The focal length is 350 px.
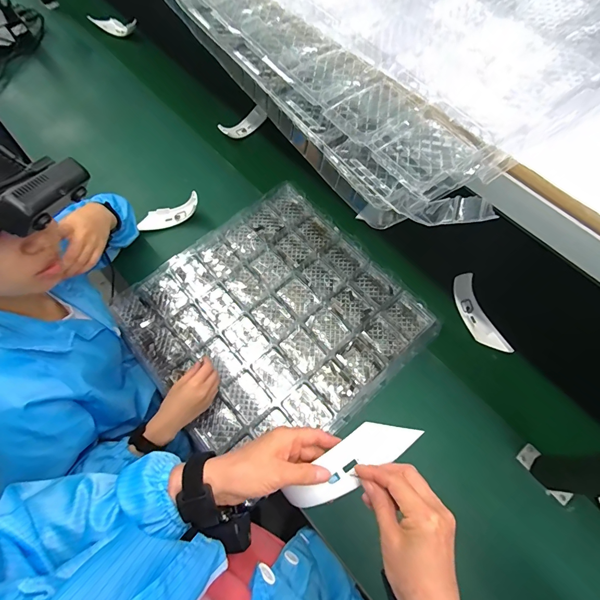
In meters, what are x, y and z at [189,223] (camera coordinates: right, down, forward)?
(-0.272, -0.188, 0.866)

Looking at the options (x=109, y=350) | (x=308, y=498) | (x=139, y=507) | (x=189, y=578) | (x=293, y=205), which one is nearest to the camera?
(x=189, y=578)

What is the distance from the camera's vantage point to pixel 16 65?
43.20 inches

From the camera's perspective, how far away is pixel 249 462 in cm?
35.1

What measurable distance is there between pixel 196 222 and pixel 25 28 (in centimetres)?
95.1

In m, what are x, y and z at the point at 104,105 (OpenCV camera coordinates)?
(-0.565, -0.561, 1.018)

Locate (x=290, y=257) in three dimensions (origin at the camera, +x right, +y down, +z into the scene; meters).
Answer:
(-0.021, -0.096, 0.800)

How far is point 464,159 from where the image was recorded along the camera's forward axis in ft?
1.061

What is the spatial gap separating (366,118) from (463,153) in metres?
0.097

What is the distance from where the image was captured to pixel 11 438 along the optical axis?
45.4 centimetres

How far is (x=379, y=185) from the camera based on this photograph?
33.2 cm

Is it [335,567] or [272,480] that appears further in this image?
[335,567]

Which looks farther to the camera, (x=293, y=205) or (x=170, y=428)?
(x=293, y=205)

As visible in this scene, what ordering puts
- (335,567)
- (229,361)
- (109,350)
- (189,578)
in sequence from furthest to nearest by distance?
(229,361), (109,350), (335,567), (189,578)

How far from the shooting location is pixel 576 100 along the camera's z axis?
1.140 ft

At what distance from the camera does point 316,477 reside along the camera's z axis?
1.211 ft

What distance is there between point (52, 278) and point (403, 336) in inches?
23.99

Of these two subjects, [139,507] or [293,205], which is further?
[293,205]

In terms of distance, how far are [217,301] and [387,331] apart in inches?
14.51

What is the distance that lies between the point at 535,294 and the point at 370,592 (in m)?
0.642

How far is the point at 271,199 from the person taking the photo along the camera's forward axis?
2.813 feet

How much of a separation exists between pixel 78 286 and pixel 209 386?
296 millimetres

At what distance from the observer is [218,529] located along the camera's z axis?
35.3 cm
